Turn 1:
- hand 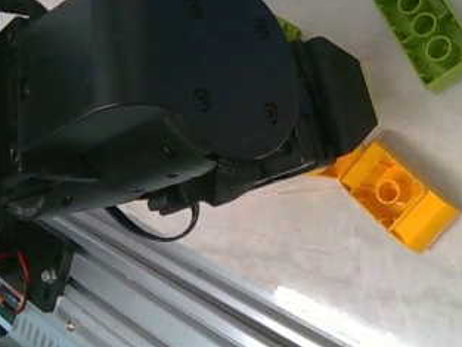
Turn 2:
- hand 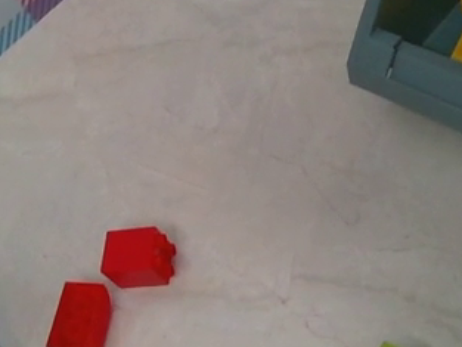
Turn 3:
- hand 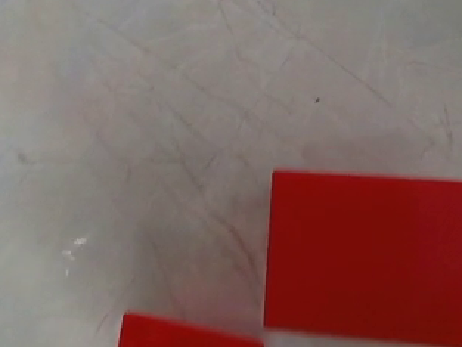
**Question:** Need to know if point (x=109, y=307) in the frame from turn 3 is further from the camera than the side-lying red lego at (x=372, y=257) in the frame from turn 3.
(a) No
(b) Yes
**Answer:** b

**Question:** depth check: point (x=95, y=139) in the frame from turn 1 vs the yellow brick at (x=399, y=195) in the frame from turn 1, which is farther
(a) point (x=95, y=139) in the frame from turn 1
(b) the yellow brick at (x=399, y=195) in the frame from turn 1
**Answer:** b

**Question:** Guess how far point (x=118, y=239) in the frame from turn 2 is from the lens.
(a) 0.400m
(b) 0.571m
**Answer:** a

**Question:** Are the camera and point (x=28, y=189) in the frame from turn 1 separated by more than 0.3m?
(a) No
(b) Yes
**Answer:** a

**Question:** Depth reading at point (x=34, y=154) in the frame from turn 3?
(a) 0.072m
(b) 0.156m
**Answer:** b

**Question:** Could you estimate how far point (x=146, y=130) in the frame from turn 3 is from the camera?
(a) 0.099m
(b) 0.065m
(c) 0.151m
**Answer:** c

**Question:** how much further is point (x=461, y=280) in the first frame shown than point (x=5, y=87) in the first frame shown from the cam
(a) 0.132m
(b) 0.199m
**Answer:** a

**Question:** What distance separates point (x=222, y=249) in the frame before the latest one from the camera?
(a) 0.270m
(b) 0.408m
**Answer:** b

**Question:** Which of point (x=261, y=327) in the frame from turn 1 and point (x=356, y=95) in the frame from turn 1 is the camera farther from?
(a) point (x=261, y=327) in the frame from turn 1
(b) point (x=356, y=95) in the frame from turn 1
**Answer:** a

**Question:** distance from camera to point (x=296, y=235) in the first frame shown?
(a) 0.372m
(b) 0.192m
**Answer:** a

